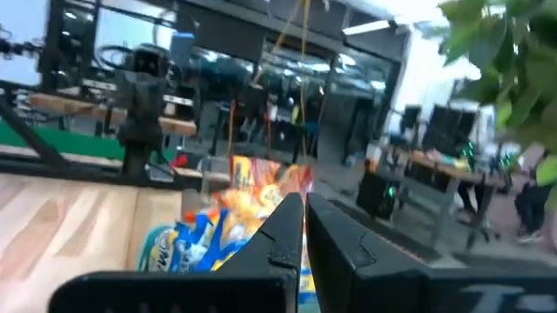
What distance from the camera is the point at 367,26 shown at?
445.9 cm

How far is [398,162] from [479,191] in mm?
923

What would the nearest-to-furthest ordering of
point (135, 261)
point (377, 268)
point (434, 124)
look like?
point (377, 268)
point (135, 261)
point (434, 124)

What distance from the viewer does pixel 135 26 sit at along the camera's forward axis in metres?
3.38

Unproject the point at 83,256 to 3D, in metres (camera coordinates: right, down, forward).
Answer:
(-0.254, 0.131, 0.400)

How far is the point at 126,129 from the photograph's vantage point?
621 mm

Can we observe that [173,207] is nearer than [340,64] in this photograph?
Yes

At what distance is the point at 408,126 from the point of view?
4090 mm

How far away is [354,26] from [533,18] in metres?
4.73

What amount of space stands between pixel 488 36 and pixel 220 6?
4054 millimetres

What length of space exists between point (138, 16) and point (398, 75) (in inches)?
144.09

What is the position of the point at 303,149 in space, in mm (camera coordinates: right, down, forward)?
(366, -109, 4526)

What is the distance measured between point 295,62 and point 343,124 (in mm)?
1200

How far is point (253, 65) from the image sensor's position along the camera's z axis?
4.01 m

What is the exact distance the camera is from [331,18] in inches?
168.94

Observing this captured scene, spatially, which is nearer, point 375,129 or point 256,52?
point 256,52

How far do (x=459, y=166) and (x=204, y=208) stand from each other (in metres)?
3.27

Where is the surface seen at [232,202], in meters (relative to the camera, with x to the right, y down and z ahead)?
(-0.067, 0.067, 0.451)

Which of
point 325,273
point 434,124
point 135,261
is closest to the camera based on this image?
point 325,273

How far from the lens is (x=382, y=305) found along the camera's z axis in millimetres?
48

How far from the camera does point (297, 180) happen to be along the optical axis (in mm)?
641

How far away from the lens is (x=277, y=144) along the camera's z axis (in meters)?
4.34

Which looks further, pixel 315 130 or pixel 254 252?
pixel 315 130
